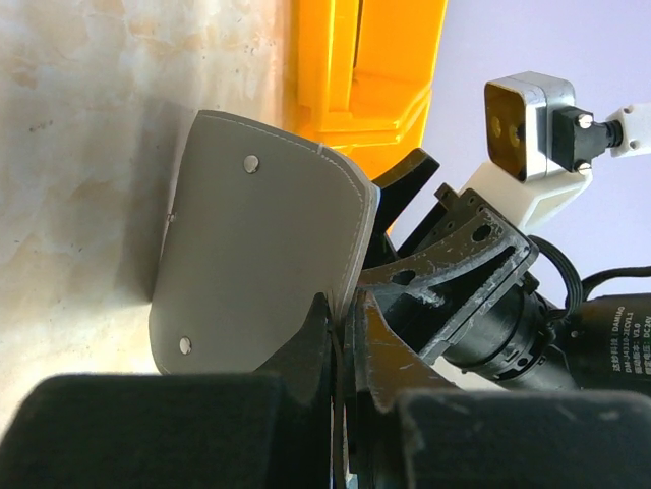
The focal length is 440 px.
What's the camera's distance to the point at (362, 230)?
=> around 125 millimetres
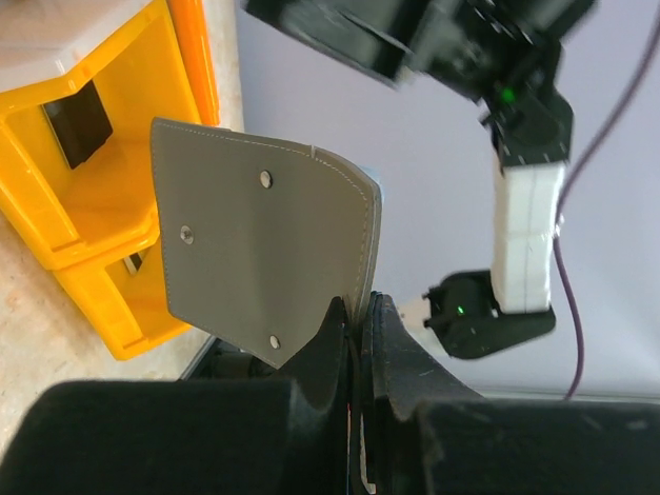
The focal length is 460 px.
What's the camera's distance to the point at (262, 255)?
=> around 171 millimetres
